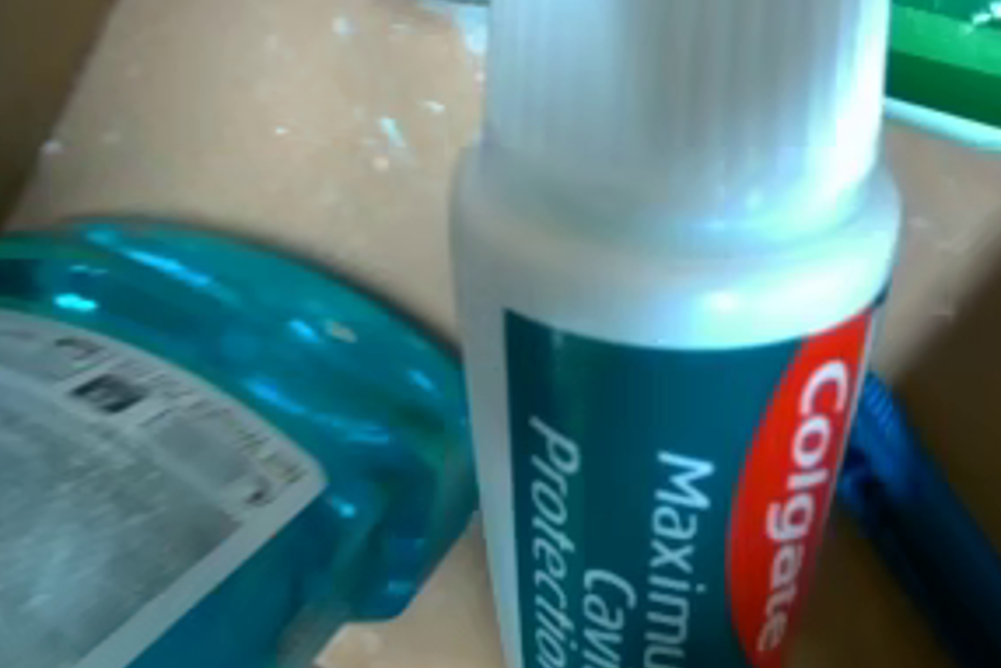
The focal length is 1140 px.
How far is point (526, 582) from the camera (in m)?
0.060
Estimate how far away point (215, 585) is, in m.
0.105
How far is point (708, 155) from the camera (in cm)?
4.9
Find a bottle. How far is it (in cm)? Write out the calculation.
Position in the image: (677, 201)
Opposite edges: (465, 316), (871, 323)
Span in the image = √((871 − 465)² + (323 − 316)²) = 406 px
Actual span ≈ 1.9 cm
Depth = focal length × actual span / span in the image = 1140 × 1.9 / 406 = 5.3 cm
